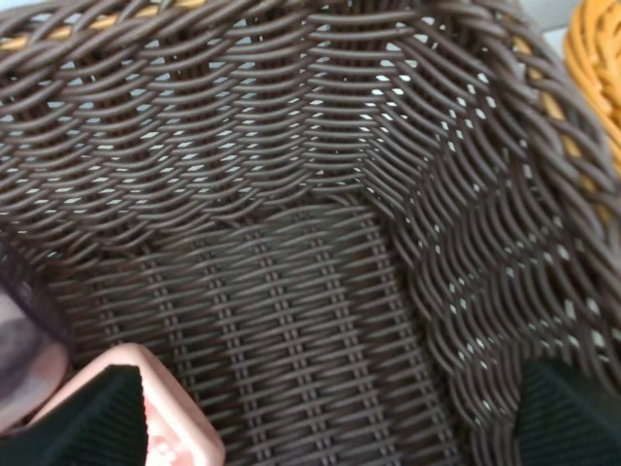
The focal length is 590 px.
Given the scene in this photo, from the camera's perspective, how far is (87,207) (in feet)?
0.69

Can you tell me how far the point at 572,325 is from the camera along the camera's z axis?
0.16m

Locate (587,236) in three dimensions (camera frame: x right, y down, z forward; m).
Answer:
(0.069, 0.002, 0.149)

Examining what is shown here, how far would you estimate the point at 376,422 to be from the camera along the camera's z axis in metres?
0.23

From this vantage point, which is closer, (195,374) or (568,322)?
(568,322)

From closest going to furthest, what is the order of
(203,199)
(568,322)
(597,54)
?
(568,322), (597,54), (203,199)

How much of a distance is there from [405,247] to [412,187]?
0.083 feet

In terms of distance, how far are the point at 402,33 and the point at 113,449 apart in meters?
0.13

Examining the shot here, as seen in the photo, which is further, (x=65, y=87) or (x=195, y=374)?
(x=195, y=374)

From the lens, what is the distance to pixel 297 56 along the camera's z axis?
6.98 inches

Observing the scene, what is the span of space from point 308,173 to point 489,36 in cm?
9.3

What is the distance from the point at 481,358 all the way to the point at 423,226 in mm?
51

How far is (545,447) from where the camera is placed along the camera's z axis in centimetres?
10.4

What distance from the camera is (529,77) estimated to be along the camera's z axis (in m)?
0.16

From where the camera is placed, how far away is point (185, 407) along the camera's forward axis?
0.19 metres

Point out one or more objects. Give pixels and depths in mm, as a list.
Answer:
- pink bottle (166, 413): 184 mm

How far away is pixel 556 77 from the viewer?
0.15 m

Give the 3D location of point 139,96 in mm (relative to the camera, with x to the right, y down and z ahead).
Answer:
(-50, -39, 174)
